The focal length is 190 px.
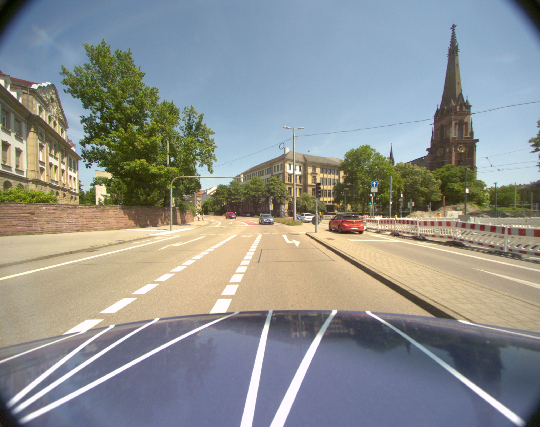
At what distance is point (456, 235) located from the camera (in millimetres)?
13471

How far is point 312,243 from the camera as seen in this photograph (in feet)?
33.5

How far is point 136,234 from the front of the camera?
1569cm

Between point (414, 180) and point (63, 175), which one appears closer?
point (63, 175)

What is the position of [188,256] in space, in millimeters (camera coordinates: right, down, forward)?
(-3329, 1652, 7657)

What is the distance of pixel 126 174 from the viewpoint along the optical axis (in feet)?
67.0

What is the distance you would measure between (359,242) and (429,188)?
55.0 metres

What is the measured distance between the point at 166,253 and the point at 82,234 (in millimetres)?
11552

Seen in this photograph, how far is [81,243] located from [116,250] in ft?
11.2

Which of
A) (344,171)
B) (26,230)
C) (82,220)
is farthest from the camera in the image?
(344,171)

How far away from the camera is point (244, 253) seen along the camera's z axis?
7.92 m

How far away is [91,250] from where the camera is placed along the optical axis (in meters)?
9.10

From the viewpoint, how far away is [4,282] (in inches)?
199

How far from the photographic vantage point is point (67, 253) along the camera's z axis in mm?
8323

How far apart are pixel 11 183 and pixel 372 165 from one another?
2566 inches

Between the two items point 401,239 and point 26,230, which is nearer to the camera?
point 401,239

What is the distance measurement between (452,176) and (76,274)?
304ft

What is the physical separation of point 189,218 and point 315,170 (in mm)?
50610

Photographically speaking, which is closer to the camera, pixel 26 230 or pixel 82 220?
pixel 26 230

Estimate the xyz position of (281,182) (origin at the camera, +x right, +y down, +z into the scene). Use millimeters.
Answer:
(3132, -9759, 56777)

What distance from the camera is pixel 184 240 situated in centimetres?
1236

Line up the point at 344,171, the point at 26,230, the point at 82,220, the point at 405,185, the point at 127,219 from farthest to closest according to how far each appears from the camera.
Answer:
the point at 344,171 → the point at 405,185 → the point at 127,219 → the point at 82,220 → the point at 26,230

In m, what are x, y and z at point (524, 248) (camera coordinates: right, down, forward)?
(12.68, 1.63, 9.47)
